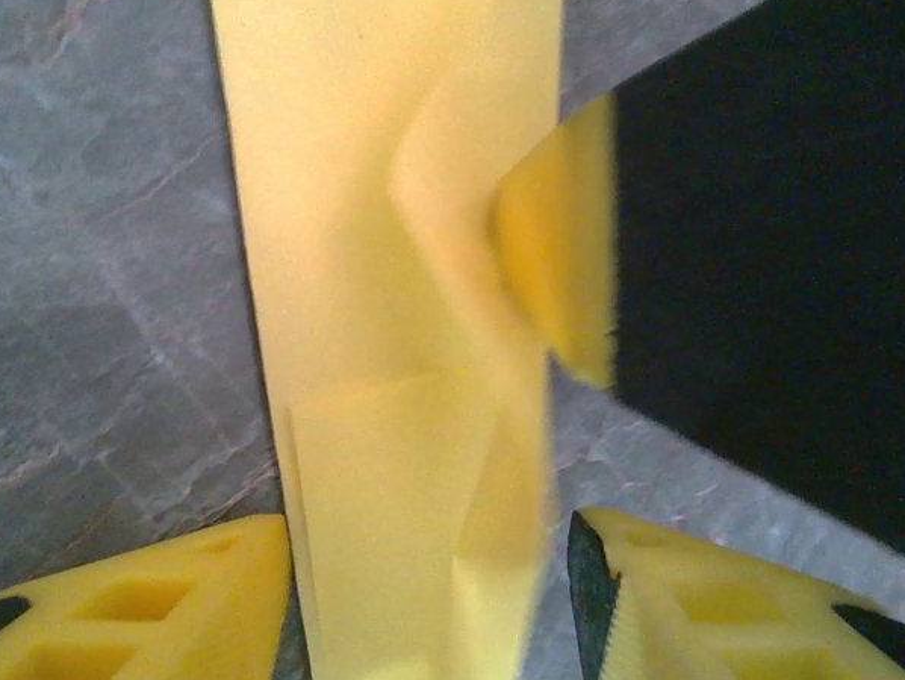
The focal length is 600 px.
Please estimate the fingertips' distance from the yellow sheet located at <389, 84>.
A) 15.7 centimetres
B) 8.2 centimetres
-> B
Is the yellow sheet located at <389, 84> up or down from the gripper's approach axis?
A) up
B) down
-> A
